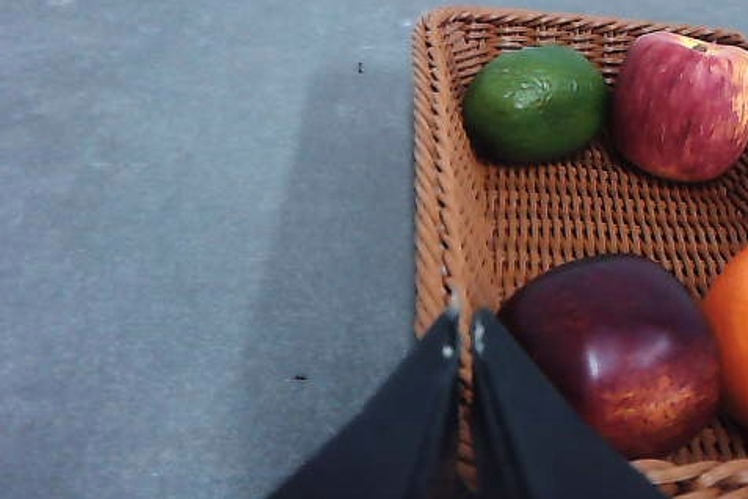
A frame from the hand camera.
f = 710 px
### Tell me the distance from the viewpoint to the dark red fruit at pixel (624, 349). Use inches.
8 inches

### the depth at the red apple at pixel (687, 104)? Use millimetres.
330 millimetres

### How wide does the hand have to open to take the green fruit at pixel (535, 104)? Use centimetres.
7 centimetres

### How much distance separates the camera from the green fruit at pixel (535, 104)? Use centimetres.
33 centimetres

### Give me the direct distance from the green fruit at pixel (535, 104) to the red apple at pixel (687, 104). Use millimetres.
70 millimetres

